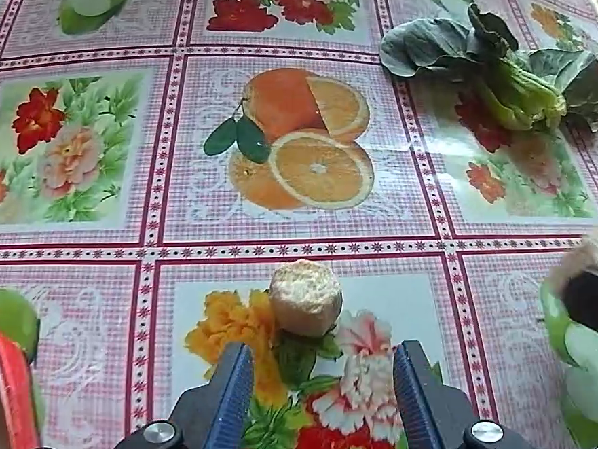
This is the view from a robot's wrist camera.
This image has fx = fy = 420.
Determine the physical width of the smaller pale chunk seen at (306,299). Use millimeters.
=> Roughly 24 millimeters
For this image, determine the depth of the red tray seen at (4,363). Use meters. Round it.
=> Roughly 0.10 meters
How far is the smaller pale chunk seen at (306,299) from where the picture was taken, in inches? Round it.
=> Roughly 5 inches
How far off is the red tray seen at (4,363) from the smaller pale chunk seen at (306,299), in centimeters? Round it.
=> Roughly 10 centimeters
